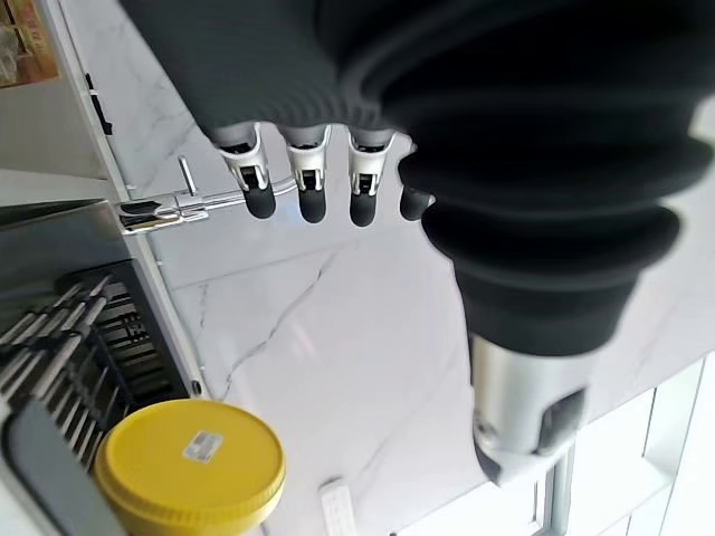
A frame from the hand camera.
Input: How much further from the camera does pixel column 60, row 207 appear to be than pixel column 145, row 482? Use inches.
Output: The camera's distance to pixel column 60, row 207 is greater than its distance to pixel column 145, row 482 by 2.6 in.
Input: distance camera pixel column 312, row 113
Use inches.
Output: The range from the camera to pixel column 312, row 113 is 3.2 in.
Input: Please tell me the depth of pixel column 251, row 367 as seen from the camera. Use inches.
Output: From the look of it, pixel column 251, row 367 is 28.5 in from the camera.
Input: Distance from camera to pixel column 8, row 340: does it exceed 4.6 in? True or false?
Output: True
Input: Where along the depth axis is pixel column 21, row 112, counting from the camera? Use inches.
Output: From where the picture was taken, pixel column 21, row 112 is about 16.2 in away.
